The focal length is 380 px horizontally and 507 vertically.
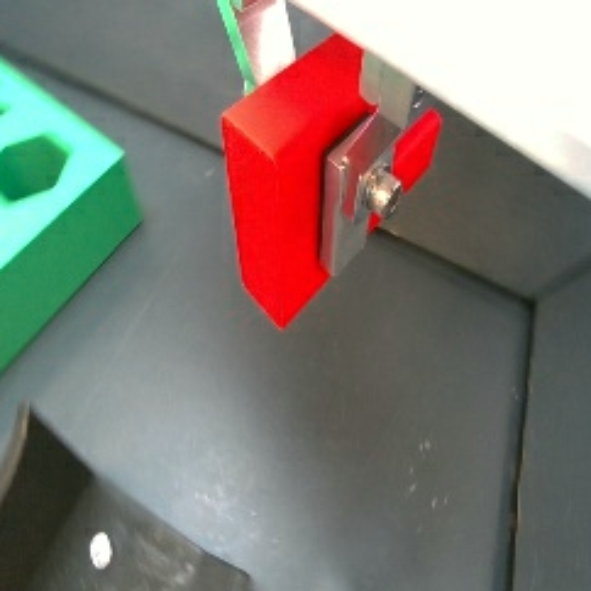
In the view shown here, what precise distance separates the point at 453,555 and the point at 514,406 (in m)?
0.086

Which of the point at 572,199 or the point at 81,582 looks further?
the point at 572,199

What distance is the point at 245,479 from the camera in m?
0.218

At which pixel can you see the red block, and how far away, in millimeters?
(279, 189), 104 millimeters

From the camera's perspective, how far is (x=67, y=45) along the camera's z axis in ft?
1.194

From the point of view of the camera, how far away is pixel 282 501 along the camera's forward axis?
214 mm

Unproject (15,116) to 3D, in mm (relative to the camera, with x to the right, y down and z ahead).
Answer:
(-203, -98, 273)

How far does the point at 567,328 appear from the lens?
24.4 cm

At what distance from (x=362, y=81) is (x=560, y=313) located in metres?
0.223

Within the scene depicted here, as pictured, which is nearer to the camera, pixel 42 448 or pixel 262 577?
pixel 42 448

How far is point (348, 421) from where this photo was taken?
23.6 cm

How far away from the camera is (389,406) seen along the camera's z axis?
0.793 ft

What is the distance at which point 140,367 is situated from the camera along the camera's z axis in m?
0.246

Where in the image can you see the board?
[37, 189]

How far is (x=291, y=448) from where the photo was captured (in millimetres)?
227

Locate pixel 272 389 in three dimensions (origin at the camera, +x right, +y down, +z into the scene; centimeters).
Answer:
(-1.5, 4.5, 24.3)

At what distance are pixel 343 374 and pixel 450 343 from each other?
0.259 ft
